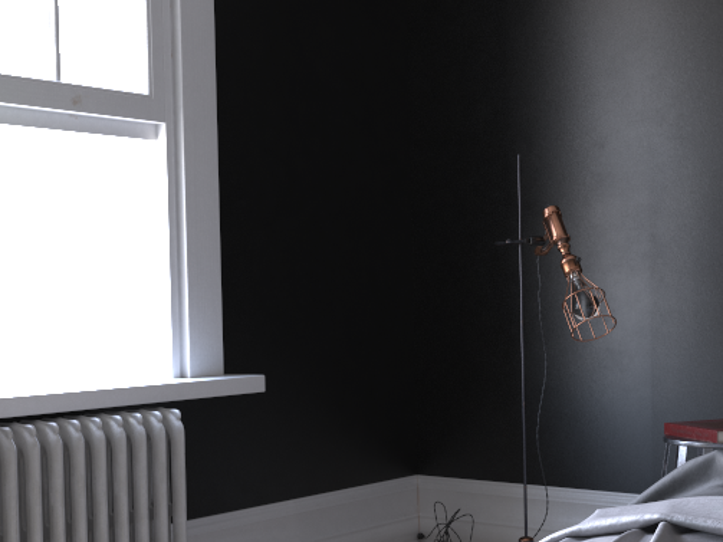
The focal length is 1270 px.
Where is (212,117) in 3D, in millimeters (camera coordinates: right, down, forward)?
(-589, -608, 5161)

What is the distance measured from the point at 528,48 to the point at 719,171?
3.72 feet

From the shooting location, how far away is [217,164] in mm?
5175

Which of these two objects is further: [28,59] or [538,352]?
[538,352]

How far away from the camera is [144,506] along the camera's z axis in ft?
14.8

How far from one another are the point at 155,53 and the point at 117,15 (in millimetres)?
204

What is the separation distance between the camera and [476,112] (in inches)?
239

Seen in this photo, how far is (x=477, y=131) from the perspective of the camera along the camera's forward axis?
6.05 metres

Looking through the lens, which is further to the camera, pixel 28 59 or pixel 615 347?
pixel 615 347

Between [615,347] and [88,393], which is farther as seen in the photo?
[615,347]

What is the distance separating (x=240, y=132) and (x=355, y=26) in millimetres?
937

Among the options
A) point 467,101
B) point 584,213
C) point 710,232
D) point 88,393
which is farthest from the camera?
point 467,101

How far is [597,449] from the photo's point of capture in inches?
221

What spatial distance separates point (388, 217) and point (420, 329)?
576mm

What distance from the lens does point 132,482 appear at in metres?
4.54

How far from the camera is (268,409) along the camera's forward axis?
5.54m

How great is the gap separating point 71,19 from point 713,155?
8.51 feet

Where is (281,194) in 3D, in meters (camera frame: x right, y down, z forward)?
(-0.35, -0.33, 5.64)

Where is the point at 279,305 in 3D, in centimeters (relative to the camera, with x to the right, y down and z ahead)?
(-35, 15, 561)

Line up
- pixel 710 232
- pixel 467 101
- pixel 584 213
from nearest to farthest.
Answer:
pixel 710 232 < pixel 584 213 < pixel 467 101

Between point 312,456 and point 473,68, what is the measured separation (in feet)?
6.47

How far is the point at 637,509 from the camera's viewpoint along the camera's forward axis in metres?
2.97

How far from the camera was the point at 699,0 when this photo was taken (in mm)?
5302
